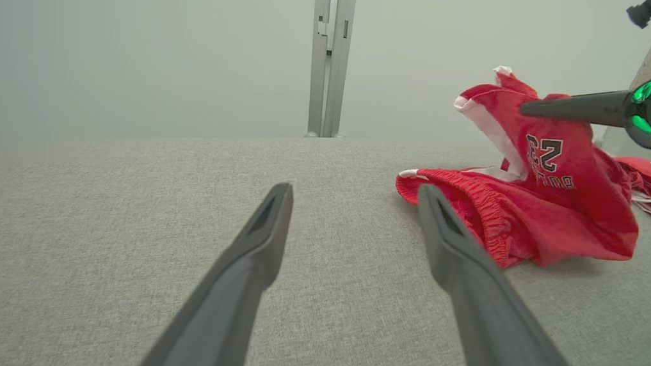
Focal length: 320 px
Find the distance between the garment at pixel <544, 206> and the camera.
26.0 centimeters
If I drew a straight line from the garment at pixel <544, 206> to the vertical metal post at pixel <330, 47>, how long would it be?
55.9 centimeters
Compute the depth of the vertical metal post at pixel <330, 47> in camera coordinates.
68.0 centimeters
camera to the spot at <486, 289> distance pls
7.0 centimeters
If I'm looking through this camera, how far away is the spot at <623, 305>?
24.0 centimeters
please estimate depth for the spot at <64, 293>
21.3 centimeters
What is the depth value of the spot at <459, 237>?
8.3 centimeters
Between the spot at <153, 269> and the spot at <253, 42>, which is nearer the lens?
the spot at <153, 269>
